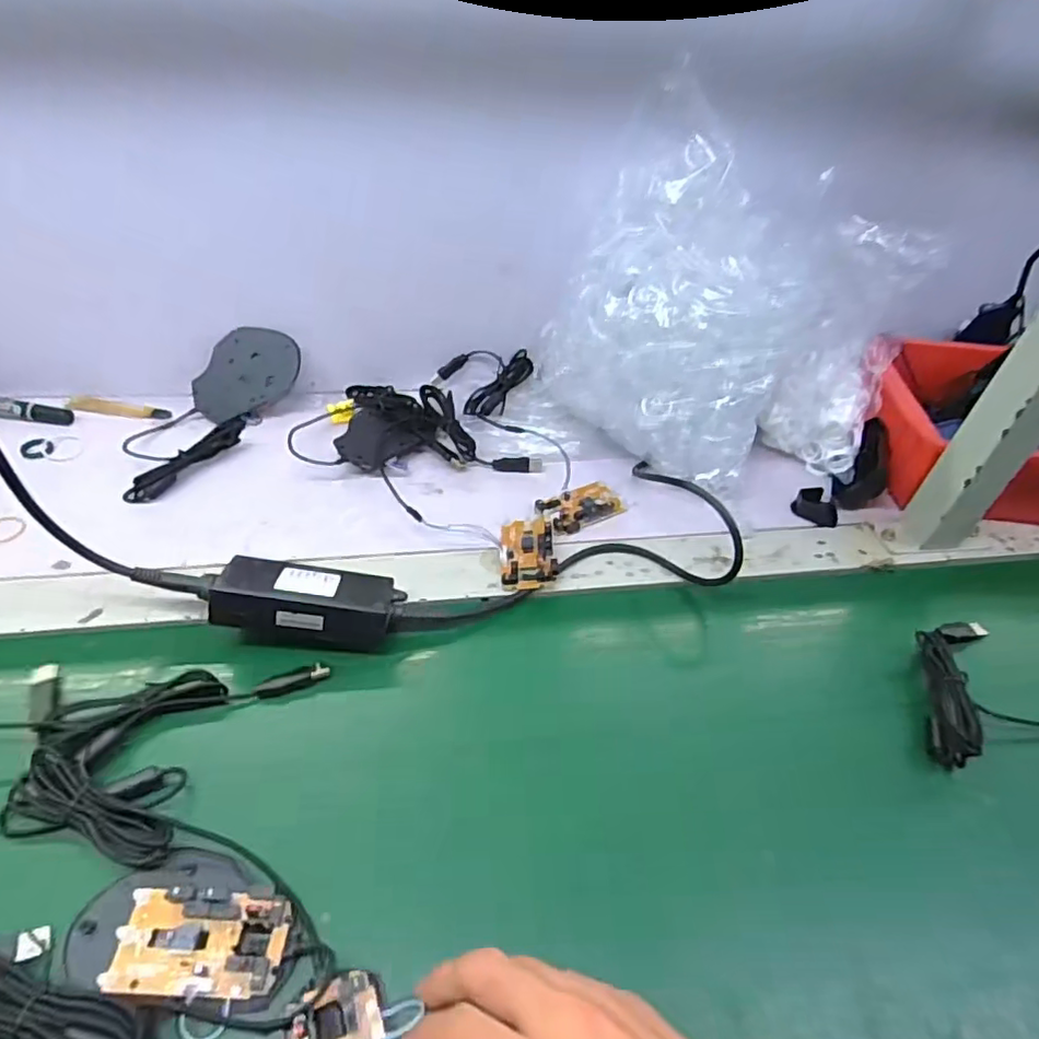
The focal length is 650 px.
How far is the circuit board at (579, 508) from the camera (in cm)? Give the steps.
Edges: (538, 516), (614, 492)
True size ≈ 7.1 cm
Apparent size = √((614 - 538)² + (516 - 492)²) = 80 px
Depth = focal length × true size / apparent size = 650 × 7.1 / 80 = 57.7 cm
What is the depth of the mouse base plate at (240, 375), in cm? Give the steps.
Edges: (192, 381), (296, 381)
True size ≈ 10.1 cm
Apparent size = 296 - 192 = 104 px
Depth = focal length × true size / apparent size = 650 × 10.1 / 104 = 63.1 cm
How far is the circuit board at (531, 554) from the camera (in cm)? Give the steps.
Edges: (529, 518), (529, 590)
True size ≈ 5.9 cm
Apparent size = 590 - 518 = 72 px
Depth = focal length × true size / apparent size = 650 × 5.9 / 72 = 53.3 cm
